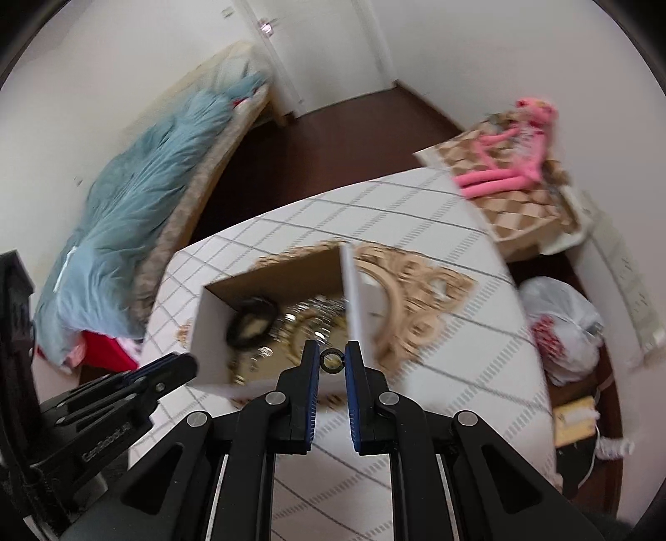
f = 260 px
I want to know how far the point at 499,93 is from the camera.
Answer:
Around 540 millimetres
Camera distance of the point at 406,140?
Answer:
Around 1217 millimetres
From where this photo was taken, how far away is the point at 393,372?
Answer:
Around 224 millimetres
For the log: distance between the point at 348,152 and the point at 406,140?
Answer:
Around 332 millimetres
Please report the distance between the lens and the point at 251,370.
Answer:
Around 274 millimetres
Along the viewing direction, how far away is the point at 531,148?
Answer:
Around 433 millimetres
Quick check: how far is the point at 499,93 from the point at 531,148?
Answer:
Around 320 millimetres
